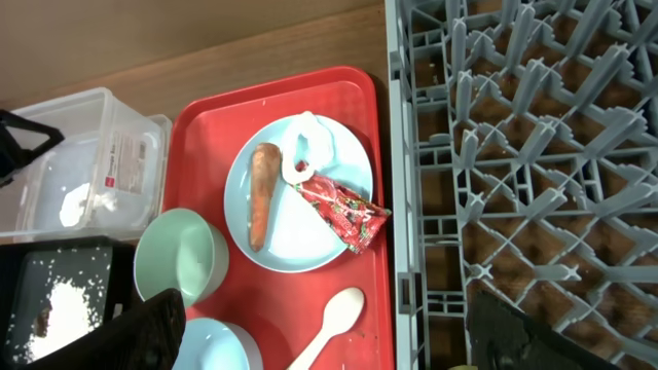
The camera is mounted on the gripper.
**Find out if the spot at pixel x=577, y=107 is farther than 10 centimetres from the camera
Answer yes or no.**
yes

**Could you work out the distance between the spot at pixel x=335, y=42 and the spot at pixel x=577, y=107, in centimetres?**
28.1 centimetres

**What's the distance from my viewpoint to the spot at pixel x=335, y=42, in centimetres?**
43.7 centimetres

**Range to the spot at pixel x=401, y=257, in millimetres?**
246 millimetres

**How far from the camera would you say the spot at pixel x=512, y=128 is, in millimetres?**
329 millimetres

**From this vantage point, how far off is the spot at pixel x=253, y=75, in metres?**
0.473 metres

